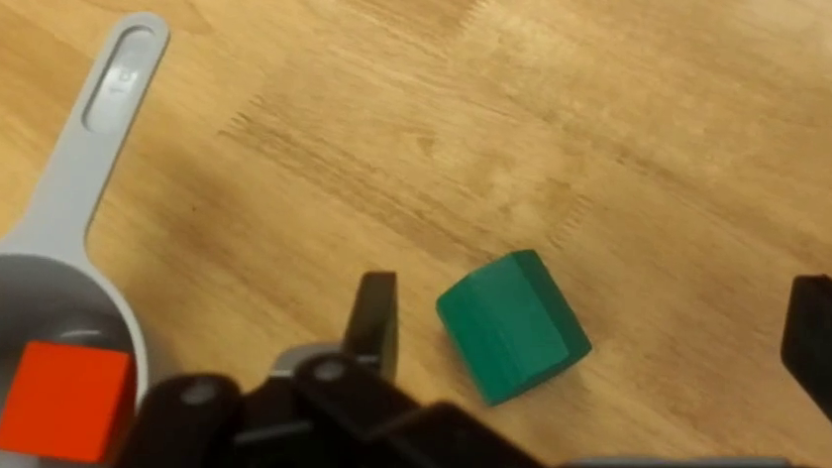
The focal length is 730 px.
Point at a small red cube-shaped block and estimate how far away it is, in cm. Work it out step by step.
Pixel: (69, 400)
Edges: (58, 459), (74, 346)
Apparent size = √((74 - 58)² + (459 - 346)²) = 114 px
Actual size ≈ 3.3 cm
Depth = focal length × actual size / apparent size = 730 × 3.3 / 114 = 21.1 cm
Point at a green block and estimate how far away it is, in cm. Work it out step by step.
Pixel: (505, 312)
Edges: (481, 268), (542, 381)
Apparent size = √((542 - 481)² + (381 - 268)²) = 128 px
Actual size ≈ 3.8 cm
Depth = focal length × actual size / apparent size = 730 × 3.8 / 128 = 21.7 cm
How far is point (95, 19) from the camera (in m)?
0.302
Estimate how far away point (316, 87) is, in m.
0.292
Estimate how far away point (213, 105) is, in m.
0.288
